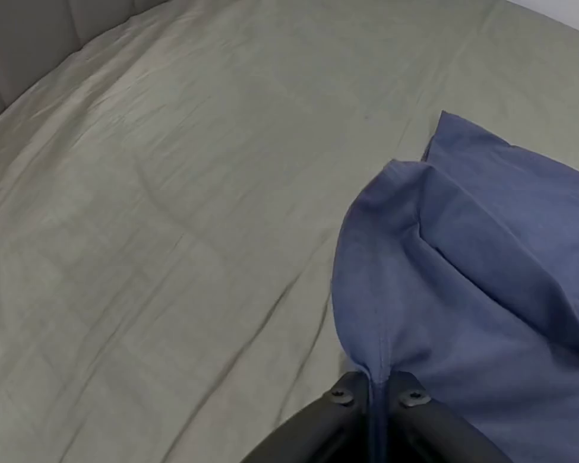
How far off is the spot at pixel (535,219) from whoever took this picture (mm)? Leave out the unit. 208
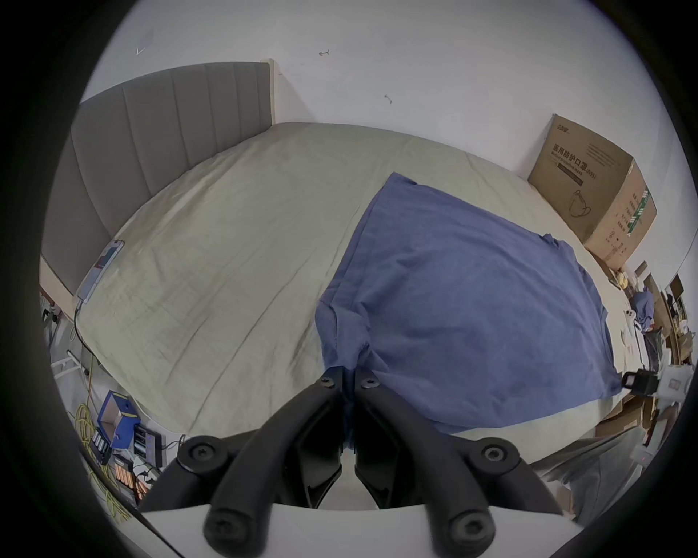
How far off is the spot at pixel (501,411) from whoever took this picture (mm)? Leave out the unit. 143
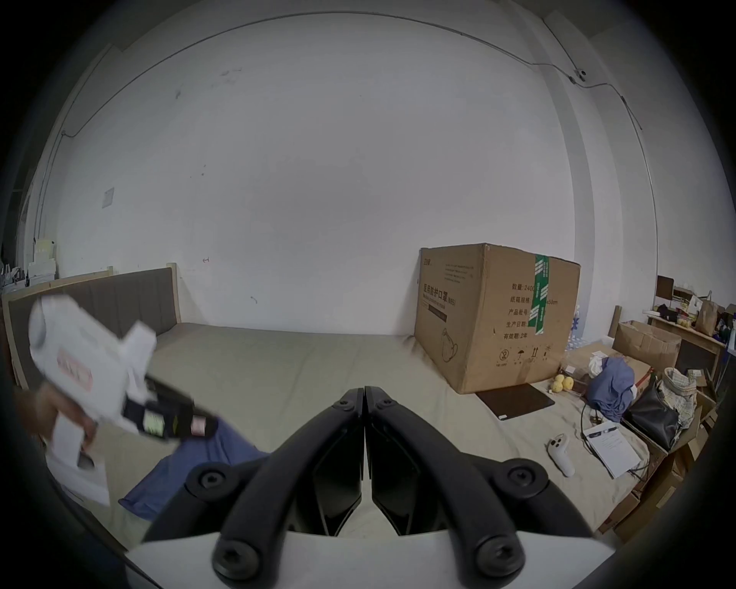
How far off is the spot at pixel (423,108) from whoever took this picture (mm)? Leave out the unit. 997
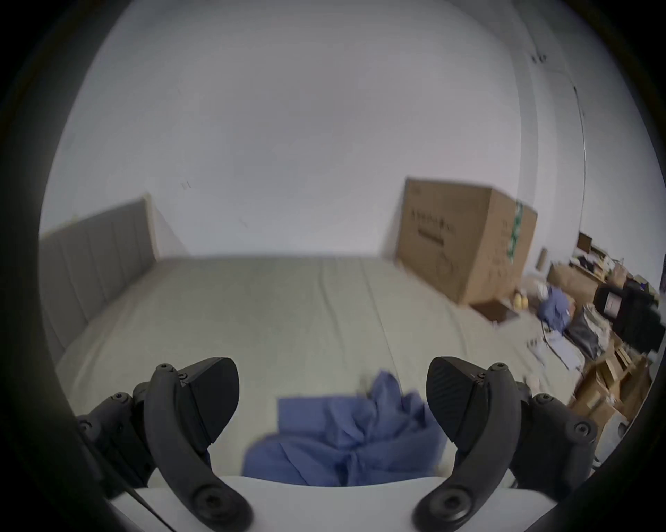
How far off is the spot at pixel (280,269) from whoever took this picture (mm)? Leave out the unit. 901
